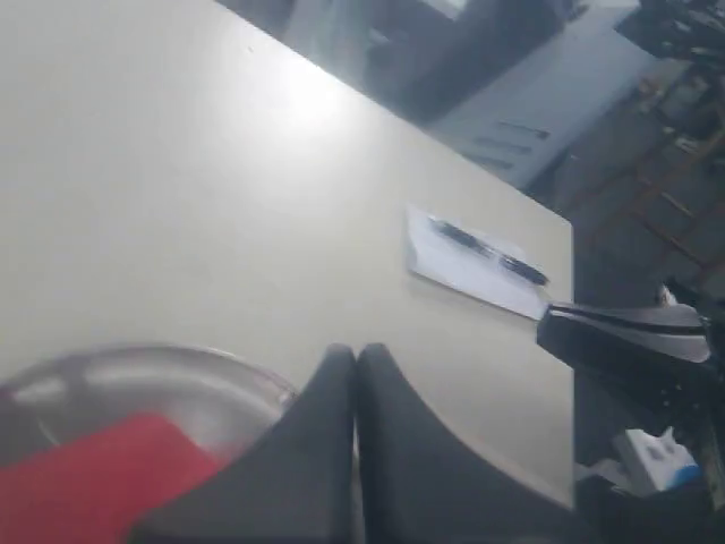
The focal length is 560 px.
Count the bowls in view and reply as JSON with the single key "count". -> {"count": 1}
how much farther is the pen at pixel [462, 237] compared to the surface at [164, 145]
Roughly is fine. -> 8 cm.
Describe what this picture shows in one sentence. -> A blurry, tilted view of a pale tabletop holding a shiny metal bowl with a flat red item in it and a white pad with a dark pen on top, with dark gripper fingers at the bottom edge.
